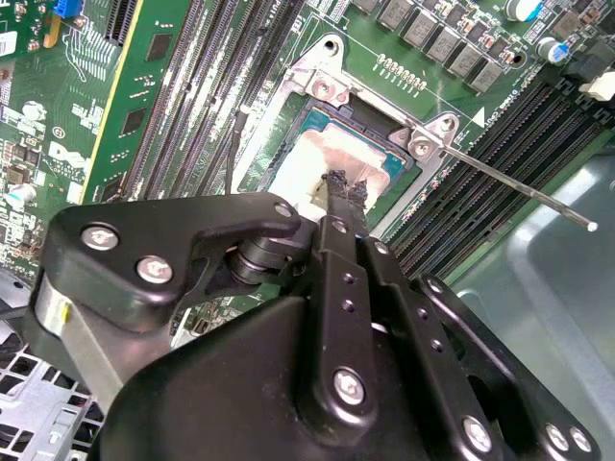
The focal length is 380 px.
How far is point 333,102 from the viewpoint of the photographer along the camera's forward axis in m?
0.147

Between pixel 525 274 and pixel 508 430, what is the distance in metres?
0.102

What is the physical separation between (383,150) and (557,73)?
0.066 meters

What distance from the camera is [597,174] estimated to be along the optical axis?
0.531 ft

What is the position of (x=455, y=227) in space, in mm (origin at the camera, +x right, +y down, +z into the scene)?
(71, -1, 181)

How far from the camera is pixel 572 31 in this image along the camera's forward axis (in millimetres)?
132

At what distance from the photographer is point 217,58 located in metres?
0.140

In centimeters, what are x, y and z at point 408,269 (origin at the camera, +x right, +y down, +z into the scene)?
(5.3, 2.1, 19.7)

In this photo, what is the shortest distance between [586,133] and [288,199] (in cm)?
12.3

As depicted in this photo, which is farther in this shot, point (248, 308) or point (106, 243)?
point (248, 308)

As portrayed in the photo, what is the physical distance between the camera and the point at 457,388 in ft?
0.242

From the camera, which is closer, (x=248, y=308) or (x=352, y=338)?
(x=352, y=338)

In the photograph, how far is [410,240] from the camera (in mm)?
186

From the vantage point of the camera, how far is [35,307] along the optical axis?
76 mm

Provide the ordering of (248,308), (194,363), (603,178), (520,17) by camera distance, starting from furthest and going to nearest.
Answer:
(248,308)
(603,178)
(520,17)
(194,363)

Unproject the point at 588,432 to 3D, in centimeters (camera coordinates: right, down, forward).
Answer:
(6.4, 4.6, 8.5)

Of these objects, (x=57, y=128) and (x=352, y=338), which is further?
(x=57, y=128)

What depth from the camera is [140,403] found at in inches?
2.05

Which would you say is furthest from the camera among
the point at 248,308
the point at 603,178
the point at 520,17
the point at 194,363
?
the point at 248,308

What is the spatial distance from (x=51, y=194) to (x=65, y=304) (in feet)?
0.455

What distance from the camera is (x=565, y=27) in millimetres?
131

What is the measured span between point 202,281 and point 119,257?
33mm

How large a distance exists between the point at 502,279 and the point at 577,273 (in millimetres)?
34
